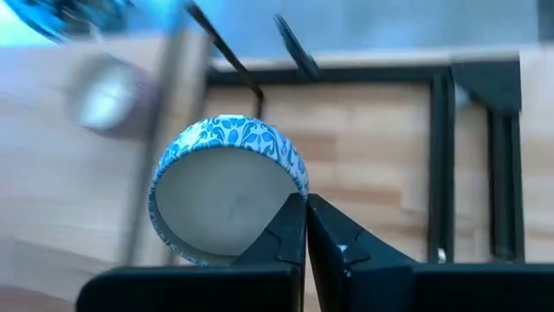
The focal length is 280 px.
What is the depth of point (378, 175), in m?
0.32
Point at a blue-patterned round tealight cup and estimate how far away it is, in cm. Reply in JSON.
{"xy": [229, 173], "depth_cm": 11.3}
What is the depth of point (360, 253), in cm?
6.2
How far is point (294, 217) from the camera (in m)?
0.08
